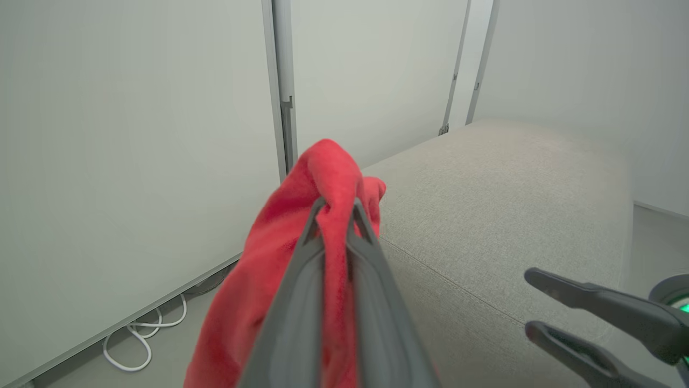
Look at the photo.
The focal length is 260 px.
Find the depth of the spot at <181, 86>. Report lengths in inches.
20
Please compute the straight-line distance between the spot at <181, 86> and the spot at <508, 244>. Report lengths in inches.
26
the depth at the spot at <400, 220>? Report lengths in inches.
19
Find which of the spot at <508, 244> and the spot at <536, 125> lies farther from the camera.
spot at <536, 125>
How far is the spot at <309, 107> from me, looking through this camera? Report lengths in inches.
30
